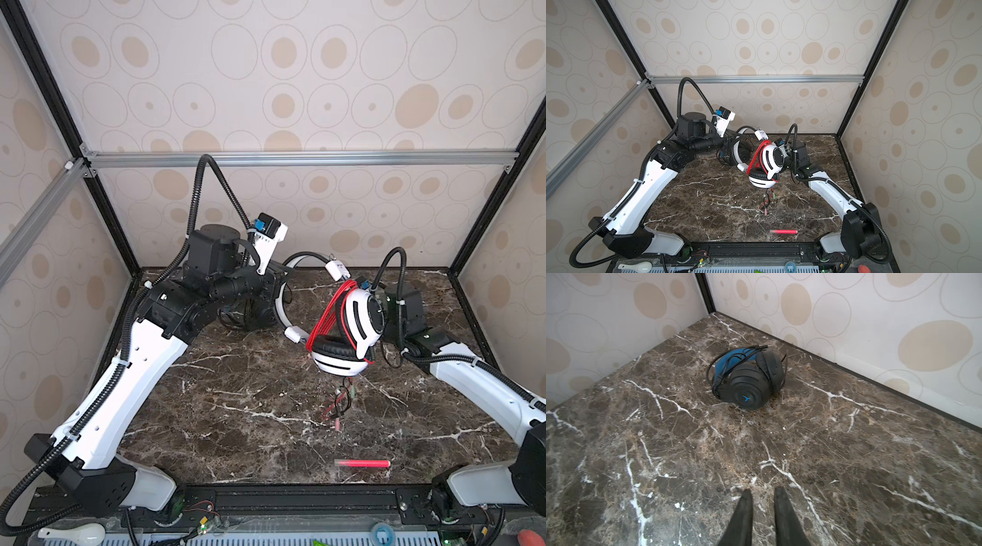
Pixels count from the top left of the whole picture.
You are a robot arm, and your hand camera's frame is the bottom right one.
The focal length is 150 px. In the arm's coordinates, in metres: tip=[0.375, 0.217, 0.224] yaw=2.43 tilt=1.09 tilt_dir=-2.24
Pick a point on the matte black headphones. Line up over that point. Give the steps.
Matte black headphones: pixel (748, 384)
Going straight down, the gripper lands at: (771, 514)
Offset right in the picture ≈ -0.036 m
Offset up in the picture ≈ 0.205 m
Picture right, in the arm's axes = (cos(yaw), sin(yaw)) = (cos(2.43), sin(2.43)) = (-0.757, 0.653)
Picture up, in the arm's axes = (-sin(yaw), cos(yaw)) = (-0.653, -0.757)
Move = offset right × picture right + offset up × picture up = -0.036 × (-0.757, 0.653) + 0.205 × (-0.653, -0.757) = (-0.107, -0.179) m
Goal = tip + move = (0.375, 0.217) + (-0.107, -0.179) = (0.268, 0.038) m
Length of the move = √((-0.107)² + (-0.179)²) = 0.209 m
Lined up before moving (within 0.02 m)? 0.209 ≥ 0.02, so no
